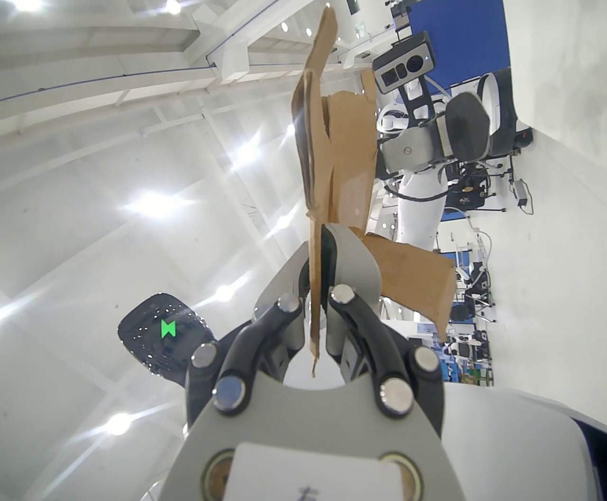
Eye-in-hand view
Of the surface at column 225, row 278 and the surface at column 464, row 151, which is a longer way from the camera?
=> The surface at column 225, row 278
The surface at column 450, row 14 or the surface at column 117, row 225: which one is nearer the camera?
=> The surface at column 450, row 14
I'd like to know the distance between the surface at column 450, row 14 and the surface at column 225, row 278. Roughly is fine.
=> 4.2 metres
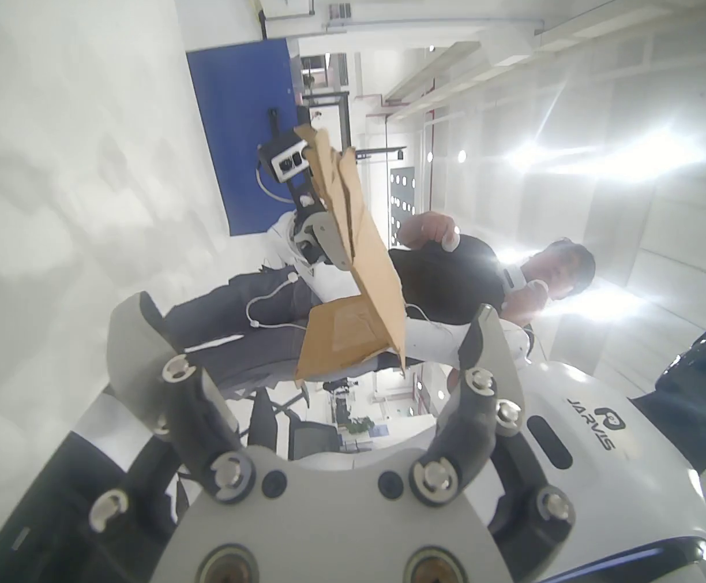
Of the surface at column 240, row 290 and the surface at column 528, row 129, which is a longer way from the camera?
=> The surface at column 528, row 129
The surface at column 164, row 83 or the surface at column 318, row 34: which one is nearer the camera?
=> The surface at column 164, row 83
I'd like to know the distance between the surface at column 528, row 129 and the surface at column 574, row 29. Roughly is fine.
=> 1.5 metres
